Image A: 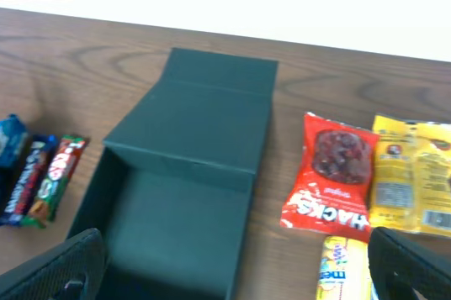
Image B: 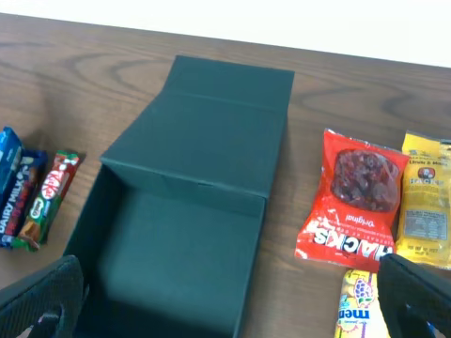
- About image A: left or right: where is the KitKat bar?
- left
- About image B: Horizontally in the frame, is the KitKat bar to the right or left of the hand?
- left
